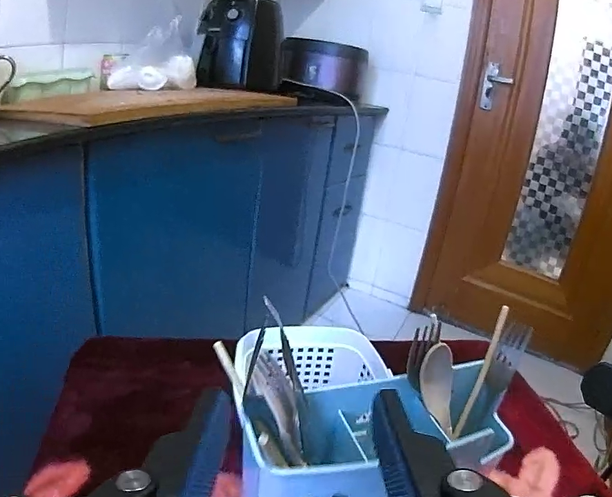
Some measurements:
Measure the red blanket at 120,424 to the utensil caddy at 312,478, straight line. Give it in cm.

24.9 cm

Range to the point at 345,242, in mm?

1666 mm

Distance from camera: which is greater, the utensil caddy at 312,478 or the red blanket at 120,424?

the red blanket

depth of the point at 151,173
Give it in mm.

667 mm

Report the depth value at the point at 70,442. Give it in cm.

32.0 cm

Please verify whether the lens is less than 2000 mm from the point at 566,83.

yes

